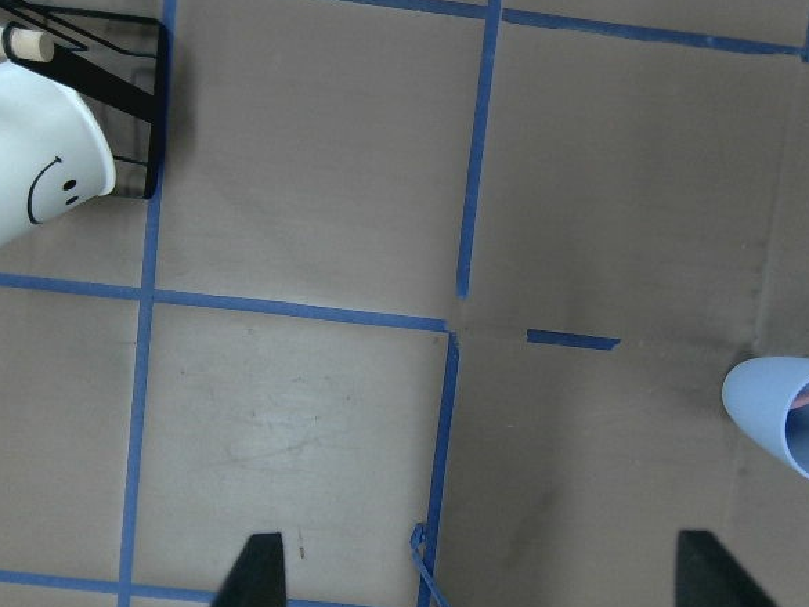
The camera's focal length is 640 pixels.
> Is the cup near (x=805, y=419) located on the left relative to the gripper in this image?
no
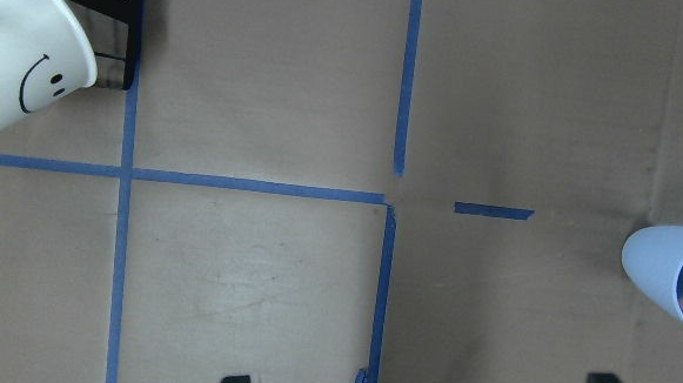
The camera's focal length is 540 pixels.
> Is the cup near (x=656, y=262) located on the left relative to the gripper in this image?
no
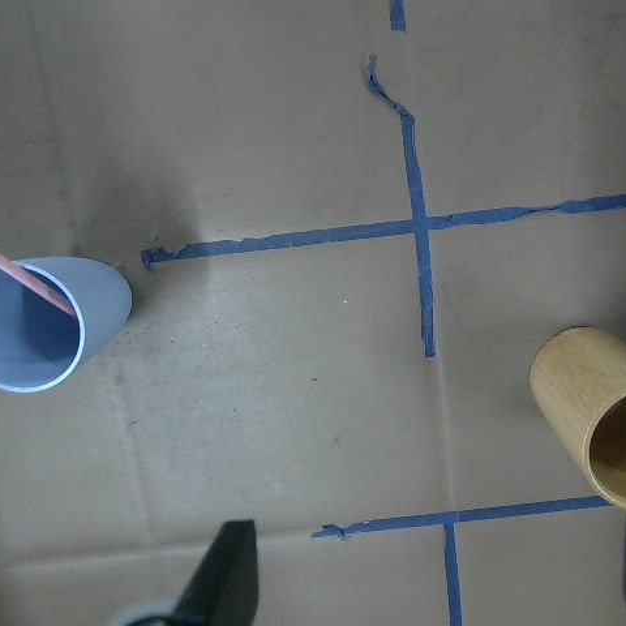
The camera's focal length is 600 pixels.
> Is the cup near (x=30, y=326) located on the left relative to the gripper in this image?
yes
